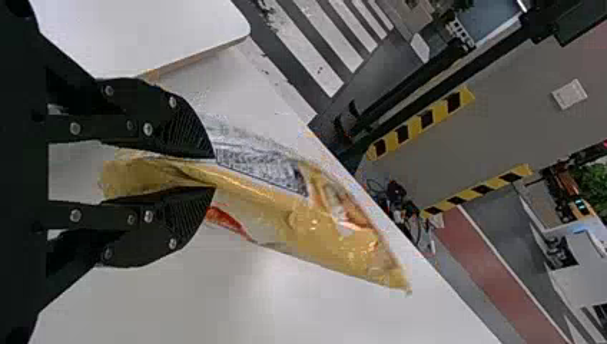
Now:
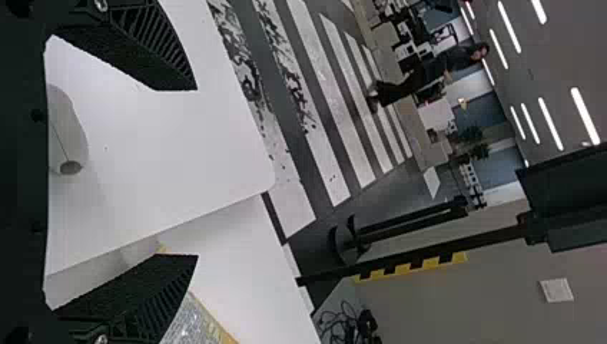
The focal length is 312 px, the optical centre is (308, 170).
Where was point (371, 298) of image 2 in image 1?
[392, 169]
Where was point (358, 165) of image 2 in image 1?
[342, 51]
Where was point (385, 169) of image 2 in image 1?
[370, 48]
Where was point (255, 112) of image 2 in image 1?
hidden
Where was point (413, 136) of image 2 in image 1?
[389, 8]
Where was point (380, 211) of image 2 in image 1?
[377, 91]
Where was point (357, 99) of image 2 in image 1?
out of view
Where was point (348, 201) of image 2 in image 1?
[343, 88]
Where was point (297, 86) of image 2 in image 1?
out of view
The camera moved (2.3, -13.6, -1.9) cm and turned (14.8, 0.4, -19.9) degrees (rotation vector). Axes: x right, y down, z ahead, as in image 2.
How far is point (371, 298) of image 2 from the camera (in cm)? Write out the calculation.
Match in image 1: (392, 169)
Lens distortion: small
Corrected for the turn = (392, 169) rotated by (-14.8, -0.4, 19.9) degrees = (374, 280)
Shift in y = 280 - 298 = -18 px
Pixels from centre = 280 - 170 = 110 px
Depth = (focal length * move down - pixels from centre * move ahead) / shift = (312 * (-13.6) - 110 * (-1.9)) / (-18) = (-4243.2 - (-209)) / (-18) = -4034.2 / (-18) = 224.1 cm
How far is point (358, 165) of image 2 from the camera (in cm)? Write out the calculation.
Match in image 1: (342, 51)
Lens distortion: small
Corrected for the turn = (342, 51) rotated by (-14.8, -0.4, 19.9) degrees = (361, 152)
Shift in y = 152 - 165 = -13 px
Pixels from centre = 152 - 170 = -18 px
Depth = (focal length * move down - pixels from centre * move ahead) / shift = (312 * (-13.6) - (-18) * (-1.9)) / (-13) = (-4243.2 - 34.2) / (-13) = -4277.4 / (-13) = 329.0 cm
